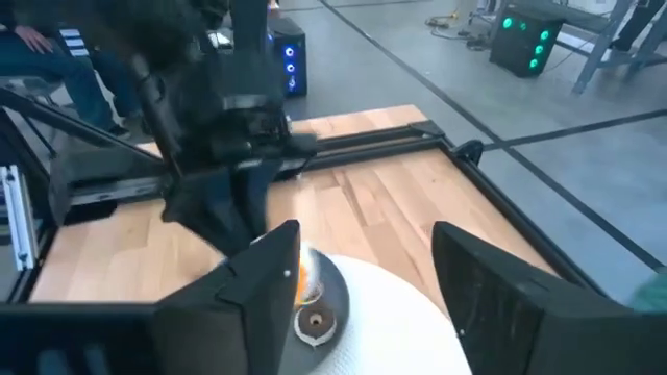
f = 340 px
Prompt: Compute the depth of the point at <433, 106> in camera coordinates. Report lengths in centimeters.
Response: Approximately 260.9 centimeters.

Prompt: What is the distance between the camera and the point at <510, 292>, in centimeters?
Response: Approximately 6.8 centimeters.

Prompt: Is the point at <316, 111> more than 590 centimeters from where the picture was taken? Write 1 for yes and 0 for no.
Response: 0

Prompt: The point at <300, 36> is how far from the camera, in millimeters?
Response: Approximately 2385 millimeters.

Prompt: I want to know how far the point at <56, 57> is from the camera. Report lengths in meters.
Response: Approximately 1.507 meters.

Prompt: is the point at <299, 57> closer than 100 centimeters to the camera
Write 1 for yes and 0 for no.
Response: 0

